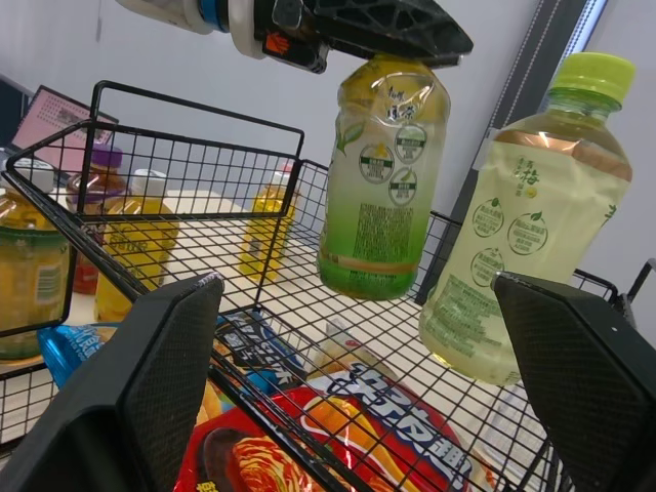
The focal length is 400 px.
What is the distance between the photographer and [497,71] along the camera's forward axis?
0.712 meters

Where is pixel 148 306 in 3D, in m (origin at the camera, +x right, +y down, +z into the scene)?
(-0.034, 0.010, 0.074)

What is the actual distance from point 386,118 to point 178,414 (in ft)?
0.484

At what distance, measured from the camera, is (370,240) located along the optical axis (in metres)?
0.199

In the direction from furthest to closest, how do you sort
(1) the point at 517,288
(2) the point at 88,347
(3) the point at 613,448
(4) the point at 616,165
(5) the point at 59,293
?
(5) the point at 59,293
(2) the point at 88,347
(4) the point at 616,165
(1) the point at 517,288
(3) the point at 613,448

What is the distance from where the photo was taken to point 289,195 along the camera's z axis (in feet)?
1.194

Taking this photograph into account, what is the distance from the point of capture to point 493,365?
0.190m

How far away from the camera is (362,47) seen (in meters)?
0.180

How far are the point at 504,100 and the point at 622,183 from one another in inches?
24.34

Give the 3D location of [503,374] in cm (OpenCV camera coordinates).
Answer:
(8.3, 6.0, 19.2)

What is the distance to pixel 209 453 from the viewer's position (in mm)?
201

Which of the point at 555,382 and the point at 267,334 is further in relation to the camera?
the point at 267,334

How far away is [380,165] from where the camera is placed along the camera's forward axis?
18.6 centimetres

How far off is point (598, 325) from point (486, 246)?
0.121 metres

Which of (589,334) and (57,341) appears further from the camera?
(57,341)

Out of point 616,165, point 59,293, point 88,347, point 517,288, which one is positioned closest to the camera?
point 517,288

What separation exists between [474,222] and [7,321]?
0.338m

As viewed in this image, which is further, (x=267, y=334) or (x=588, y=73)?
(x=267, y=334)

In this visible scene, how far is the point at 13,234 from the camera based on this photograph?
0.908ft

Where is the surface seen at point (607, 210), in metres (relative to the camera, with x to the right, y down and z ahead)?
(0.117, -0.017, 0.167)

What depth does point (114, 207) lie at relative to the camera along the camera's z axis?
1.110 ft

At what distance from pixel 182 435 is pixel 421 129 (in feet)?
0.505

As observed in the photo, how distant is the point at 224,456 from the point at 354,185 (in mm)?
151
